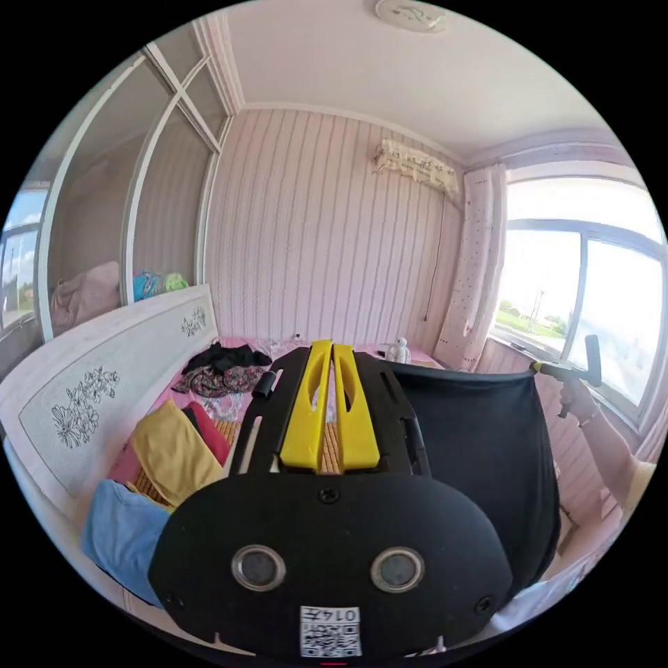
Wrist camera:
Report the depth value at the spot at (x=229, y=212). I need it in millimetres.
Approximately 1387 millimetres.
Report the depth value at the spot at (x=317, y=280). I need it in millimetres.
Approximately 1790 millimetres.
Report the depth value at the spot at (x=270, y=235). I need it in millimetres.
Approximately 1550 millimetres.
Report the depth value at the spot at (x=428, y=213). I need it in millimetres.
Approximately 1721 millimetres.
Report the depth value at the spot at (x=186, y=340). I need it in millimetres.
Approximately 1203 millimetres.
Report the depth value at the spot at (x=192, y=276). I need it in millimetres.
Approximately 1505 millimetres.
